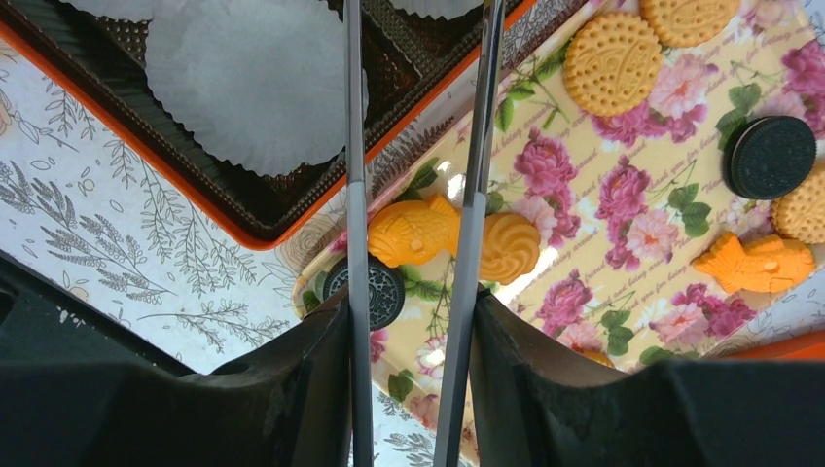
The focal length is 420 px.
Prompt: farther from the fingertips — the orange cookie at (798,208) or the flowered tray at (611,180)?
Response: the orange cookie

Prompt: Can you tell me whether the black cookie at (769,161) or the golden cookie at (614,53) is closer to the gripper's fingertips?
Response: the golden cookie

